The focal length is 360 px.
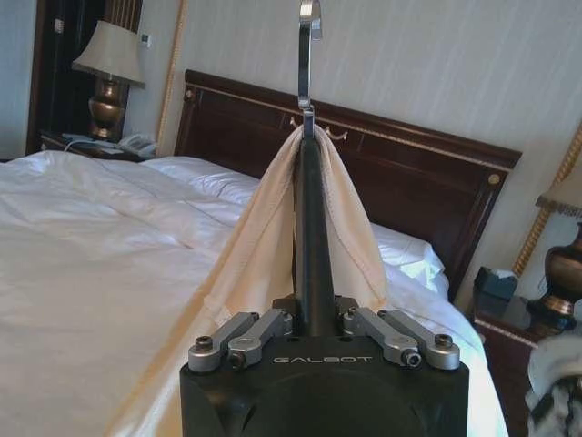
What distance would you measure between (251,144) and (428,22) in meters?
1.131

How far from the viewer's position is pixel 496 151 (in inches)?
64.11

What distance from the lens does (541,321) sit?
54.40 inches

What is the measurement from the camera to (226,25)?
220.0 centimetres

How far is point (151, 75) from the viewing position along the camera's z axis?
2498 millimetres

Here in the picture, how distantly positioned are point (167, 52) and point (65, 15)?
4.474ft

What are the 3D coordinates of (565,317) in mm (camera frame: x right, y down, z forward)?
(1086, 377, 1418)

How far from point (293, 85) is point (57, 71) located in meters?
2.339

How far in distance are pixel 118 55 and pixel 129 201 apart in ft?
4.906

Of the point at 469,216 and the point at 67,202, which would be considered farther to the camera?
the point at 469,216

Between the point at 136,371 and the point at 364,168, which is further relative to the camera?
the point at 364,168

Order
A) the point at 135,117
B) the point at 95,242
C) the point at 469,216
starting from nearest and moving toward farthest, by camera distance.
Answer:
1. the point at 95,242
2. the point at 469,216
3. the point at 135,117

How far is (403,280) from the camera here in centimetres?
114.0

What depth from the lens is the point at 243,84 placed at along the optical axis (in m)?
2.132

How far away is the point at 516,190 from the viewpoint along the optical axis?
1.665 meters

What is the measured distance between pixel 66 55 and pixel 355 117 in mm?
2744

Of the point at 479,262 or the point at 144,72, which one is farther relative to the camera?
the point at 144,72

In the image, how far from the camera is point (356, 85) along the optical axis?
1915 millimetres

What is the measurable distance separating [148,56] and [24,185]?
5.301 feet

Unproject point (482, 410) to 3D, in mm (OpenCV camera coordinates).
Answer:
(407, 402, 764)

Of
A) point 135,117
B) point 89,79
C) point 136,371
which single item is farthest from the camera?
point 89,79

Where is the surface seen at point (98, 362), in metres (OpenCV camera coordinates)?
(-0.312, 0.225, 0.571)

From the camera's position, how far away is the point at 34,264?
0.768 m
